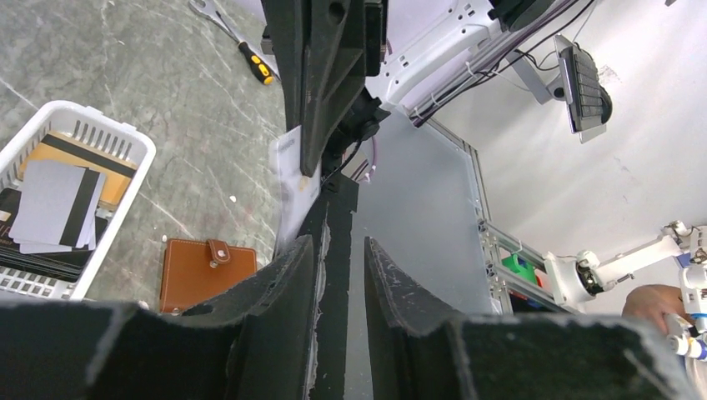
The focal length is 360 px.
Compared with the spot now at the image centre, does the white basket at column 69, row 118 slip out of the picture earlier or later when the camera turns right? earlier
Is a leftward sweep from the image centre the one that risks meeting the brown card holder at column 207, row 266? yes
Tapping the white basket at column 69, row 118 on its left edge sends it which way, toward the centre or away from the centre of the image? toward the centre
